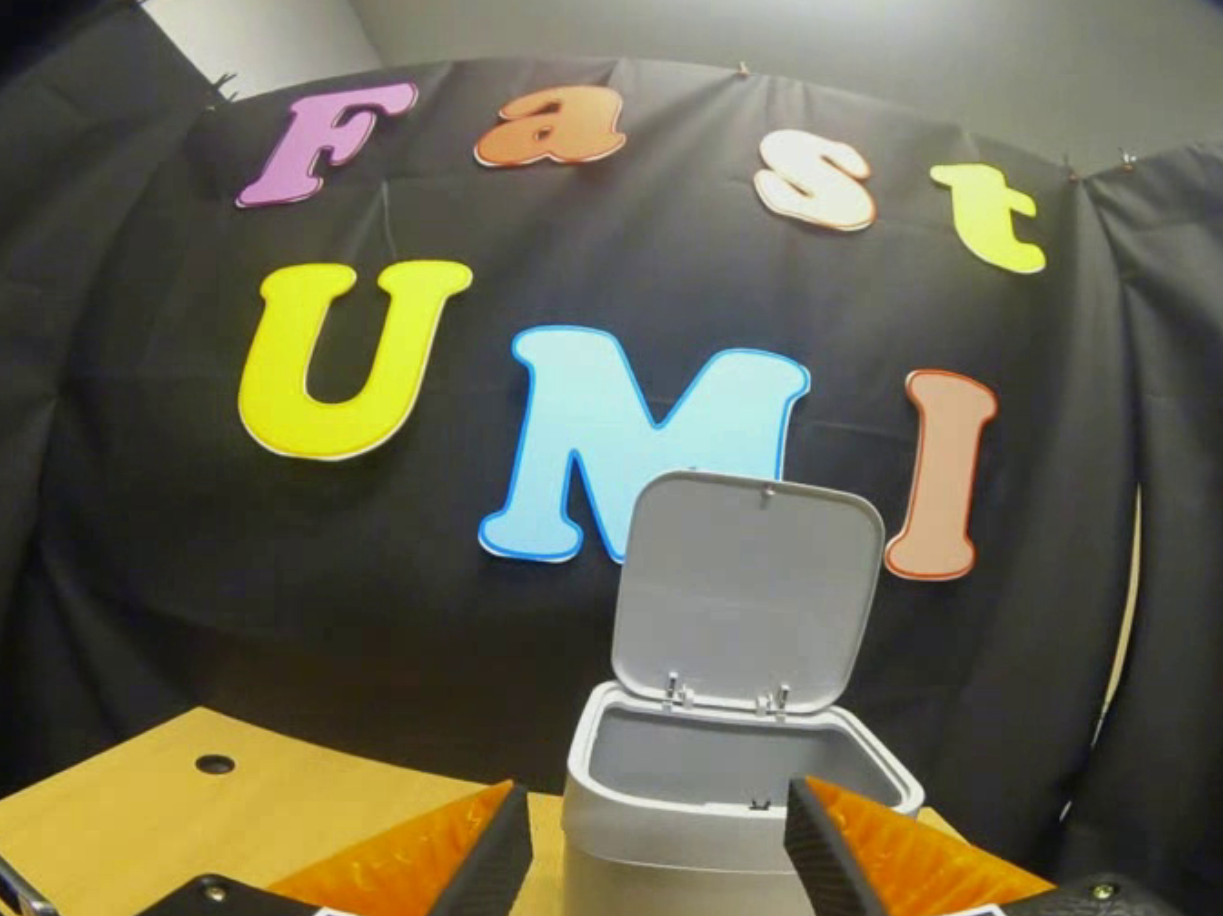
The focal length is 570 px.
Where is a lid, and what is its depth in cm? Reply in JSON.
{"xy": [753, 549], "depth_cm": 41.5}
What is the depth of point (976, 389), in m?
0.67
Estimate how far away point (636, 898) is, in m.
0.26
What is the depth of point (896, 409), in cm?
66.2
